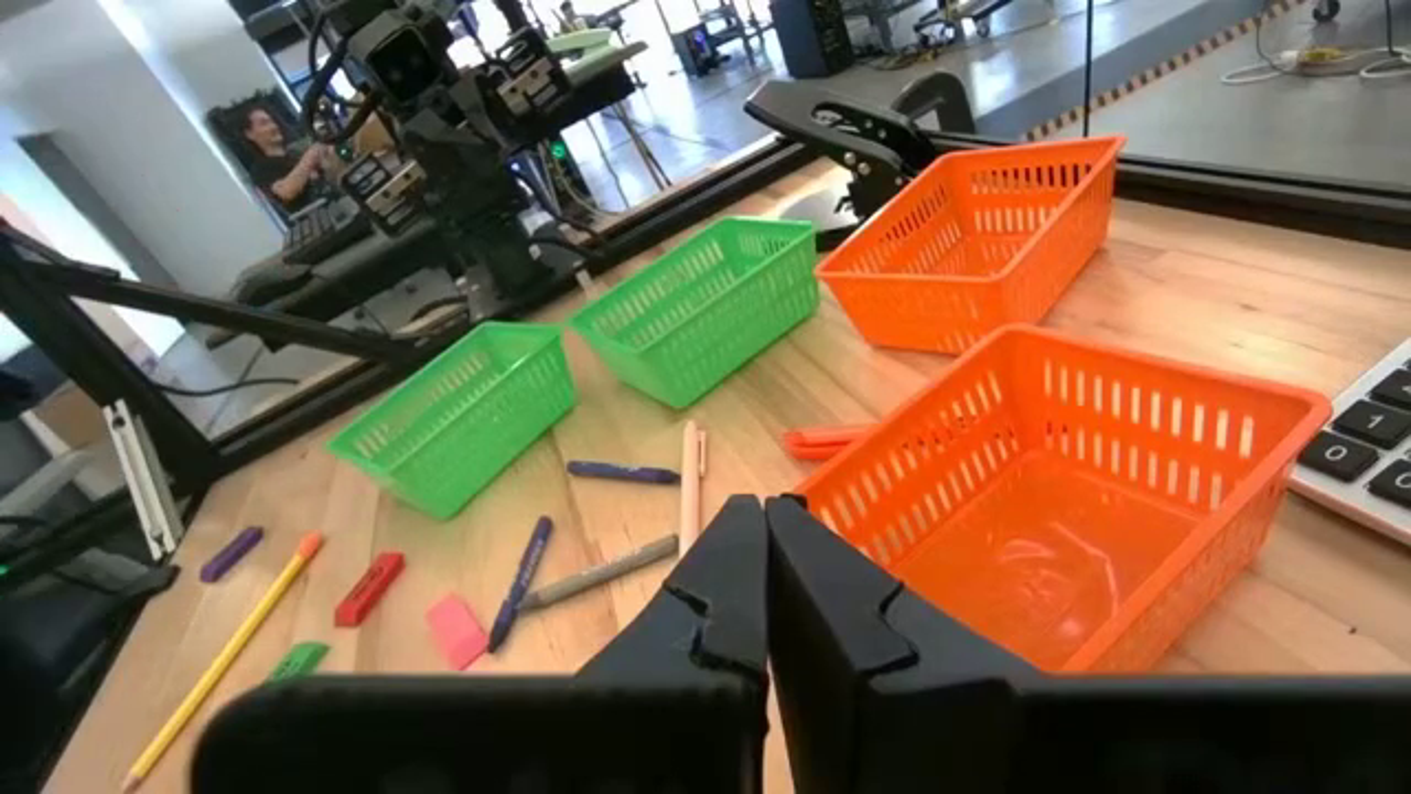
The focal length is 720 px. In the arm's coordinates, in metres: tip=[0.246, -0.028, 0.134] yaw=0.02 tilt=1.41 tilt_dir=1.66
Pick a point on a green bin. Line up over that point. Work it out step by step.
Green bin: at (697, 338)
Spot straight below the gripper: below the image
Error right in the image ≈ -0.056 m
Error up in the image ≈ 0.303 m
Image right, in the arm's axes = (cos(yaw), sin(yaw)) = (cos(0.02), sin(0.02)) = (1.000, 0.020)
Image up, in the arm's axes = (-sin(yaw), cos(yaw)) = (-0.020, 1.000)
Move = error right × image right + error up × image up = -0.056 × (1.000, 0.020) + 0.303 × (-0.020, 1.000) = (-0.062, 0.302) m
Goal = tip + move = (0.246, -0.028) + (-0.062, 0.302) = (0.184, 0.274) m
Distance to move = √((-0.062)² + 0.302²) = 0.308 m
Already lined up (within 0.02 m)? 0.308 ≥ 0.02, so no
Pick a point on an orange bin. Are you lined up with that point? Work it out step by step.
Orange bin: at (938, 252)
Spot straight below the gripper: below the image
Error right in the image ≈ 0.100 m
Error up in the image ≈ 0.361 m
Image right, in the arm's axes = (cos(yaw), sin(yaw)) = (cos(0.02), sin(0.02)) = (1.000, 0.020)
Image up, in the arm's axes = (-sin(yaw), cos(yaw)) = (-0.020, 1.000)
Move = error right × image right + error up × image up = 0.100 × (1.000, 0.020) + 0.361 × (-0.020, 1.000) = (0.093, 0.363) m
Goal = tip + move = (0.246, -0.028) + (0.093, 0.363) = (0.339, 0.335) m
Distance to move = √(0.093² + 0.363²) = 0.375 m
Lined up (within 0.02 m)? 0.375 ≥ 0.02, so no
